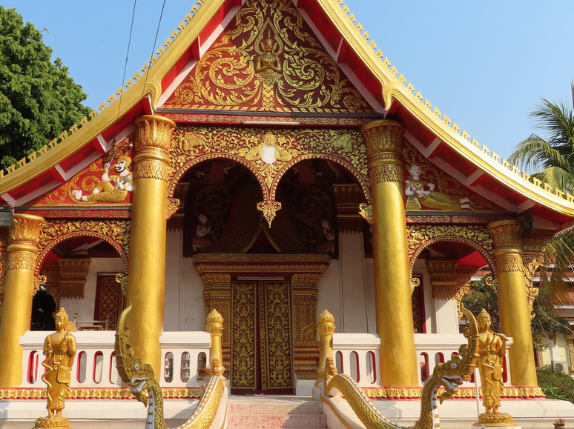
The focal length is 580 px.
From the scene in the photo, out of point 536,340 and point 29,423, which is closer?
point 29,423

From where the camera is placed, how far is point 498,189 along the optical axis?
8319 mm

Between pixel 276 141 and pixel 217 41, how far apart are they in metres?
1.73

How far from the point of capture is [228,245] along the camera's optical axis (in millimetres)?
10233

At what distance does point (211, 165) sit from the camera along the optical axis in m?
10.2

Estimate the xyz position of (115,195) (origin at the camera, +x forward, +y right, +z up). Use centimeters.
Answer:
(783, -236, 25)

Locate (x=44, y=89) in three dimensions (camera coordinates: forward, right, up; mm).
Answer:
(13504, -5729, 2954)

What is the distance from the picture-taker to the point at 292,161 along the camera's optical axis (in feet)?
27.1

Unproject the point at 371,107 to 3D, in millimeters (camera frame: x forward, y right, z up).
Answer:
(8553, 1224, 1554)

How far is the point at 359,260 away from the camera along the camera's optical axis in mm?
10436

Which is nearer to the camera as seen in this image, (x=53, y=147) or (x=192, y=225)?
(x=53, y=147)

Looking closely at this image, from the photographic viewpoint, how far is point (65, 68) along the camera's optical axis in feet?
50.8

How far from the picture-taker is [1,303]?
7.57 metres

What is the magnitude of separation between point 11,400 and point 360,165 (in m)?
5.60

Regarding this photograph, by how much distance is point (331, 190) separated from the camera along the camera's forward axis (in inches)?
426

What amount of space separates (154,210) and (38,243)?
5.67 feet

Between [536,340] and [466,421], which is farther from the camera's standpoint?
[536,340]

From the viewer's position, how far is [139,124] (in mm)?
7970

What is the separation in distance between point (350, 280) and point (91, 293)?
466 centimetres

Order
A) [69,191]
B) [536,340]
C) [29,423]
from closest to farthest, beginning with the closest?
[29,423] < [69,191] < [536,340]

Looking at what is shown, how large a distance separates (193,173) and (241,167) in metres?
0.87

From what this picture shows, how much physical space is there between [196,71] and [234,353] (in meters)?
4.68

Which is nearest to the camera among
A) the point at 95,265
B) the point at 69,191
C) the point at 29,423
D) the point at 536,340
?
the point at 29,423
